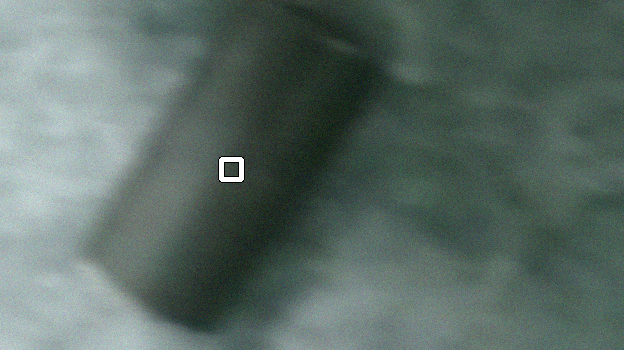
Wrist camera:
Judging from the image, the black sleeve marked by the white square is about 3.5 centimetres long.
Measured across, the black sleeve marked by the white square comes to 1.8 centimetres.
